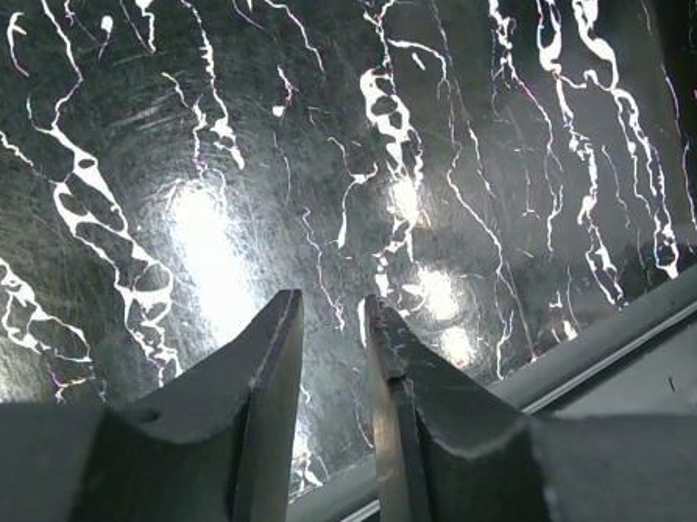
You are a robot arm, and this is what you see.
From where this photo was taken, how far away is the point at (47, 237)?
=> Maybe 27.0 cm.
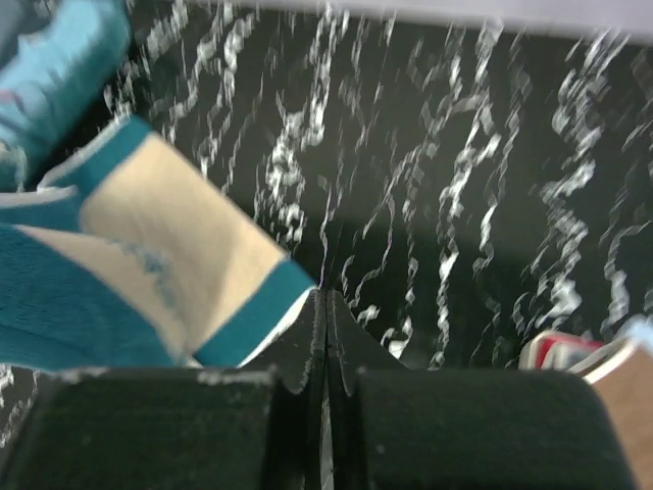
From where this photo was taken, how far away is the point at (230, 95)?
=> Maybe 54.2 cm.
